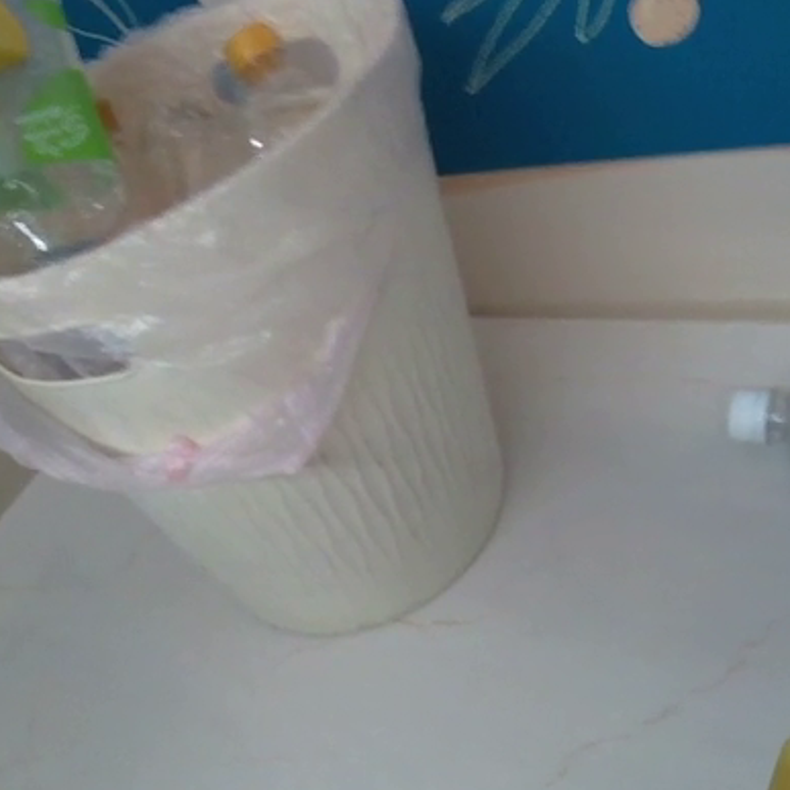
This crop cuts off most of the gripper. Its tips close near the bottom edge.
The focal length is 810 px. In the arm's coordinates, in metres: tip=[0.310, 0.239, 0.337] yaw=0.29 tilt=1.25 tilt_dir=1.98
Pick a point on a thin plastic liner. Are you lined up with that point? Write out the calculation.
Thin plastic liner: at (182, 405)
Spot straight below the gripper: below the picture
Error right in the picture ~ -0.120 m
Error up in the picture ~ 0.223 m
Picture right, in the arm's axes = (cos(yaw), sin(yaw)) = (cos(0.29), sin(0.29)) = (0.958, 0.286)
Picture up, in the arm's axes = (-sin(yaw), cos(yaw)) = (-0.286, 0.958)
Move = error right * picture right + error up * picture up = -0.120 * (0.958, 0.286) + 0.223 * (-0.286, 0.958) = (-0.179, 0.179) m
Goal = tip + move = (0.310, 0.239) + (-0.179, 0.179) = (0.131, 0.418) m
Length of the move = sqrt((-0.179)**2 + 0.179**2) = 0.253 m
Lined up (within 0.02 m)? 0.253 >= 0.02, so no
